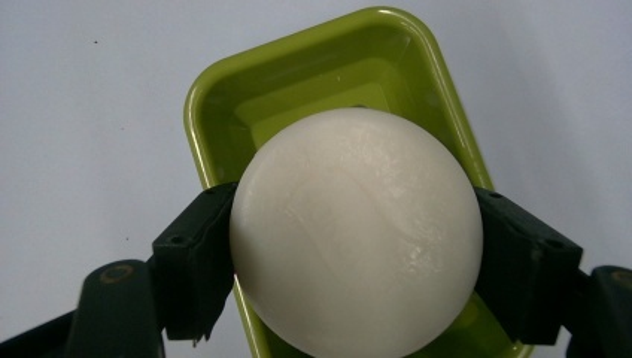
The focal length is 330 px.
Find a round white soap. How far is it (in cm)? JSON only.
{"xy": [356, 227], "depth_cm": 7.2}
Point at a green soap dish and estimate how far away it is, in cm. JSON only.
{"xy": [362, 61], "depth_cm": 12.4}
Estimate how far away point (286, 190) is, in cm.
7.5
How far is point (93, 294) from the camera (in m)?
0.058
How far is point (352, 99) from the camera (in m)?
0.132
